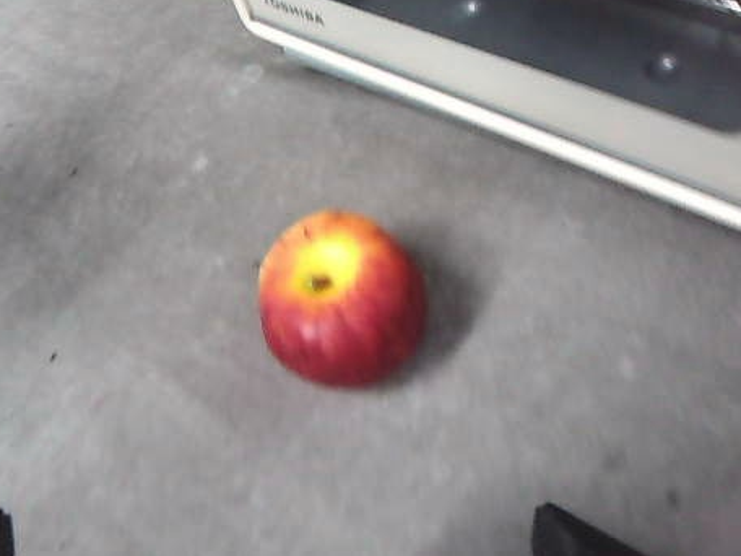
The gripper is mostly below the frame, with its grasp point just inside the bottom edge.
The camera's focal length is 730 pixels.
**Question:** Estimate how far the apple sits to the left or right of the gripper tips.
**Answer:** right: 2.7 centimetres

**Question:** In the end effector's frame, what's the up/down move from the current aim to the cream-white Toshiba oven?
**Answer:** up: 7.1 centimetres

**Question:** teleop check: sideways distance from claw to the cream-white Toshiba oven?
**Answer:** right: 13.0 centimetres

**Question:** 10 centimetres forward along the gripper axis — would that still leave it short of the cream-white Toshiba oven?
**Answer:** yep

